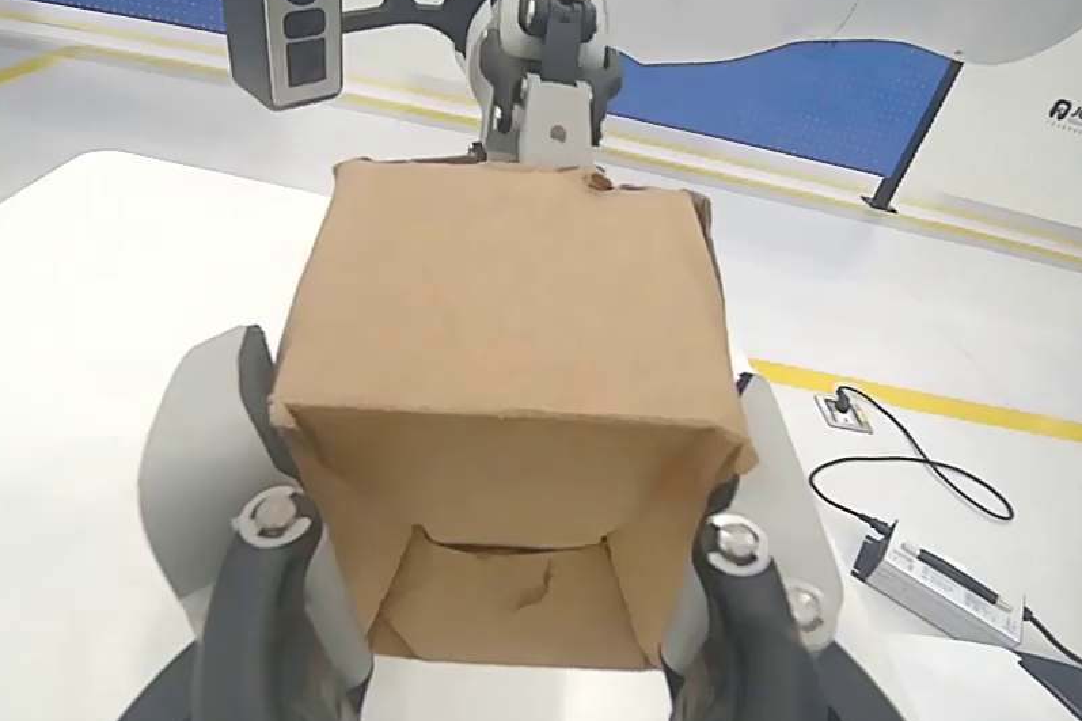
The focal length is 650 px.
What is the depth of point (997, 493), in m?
1.492
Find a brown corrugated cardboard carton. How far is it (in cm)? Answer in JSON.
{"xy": [507, 408], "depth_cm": 9.2}
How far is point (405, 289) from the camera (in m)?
0.108
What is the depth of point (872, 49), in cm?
268.8
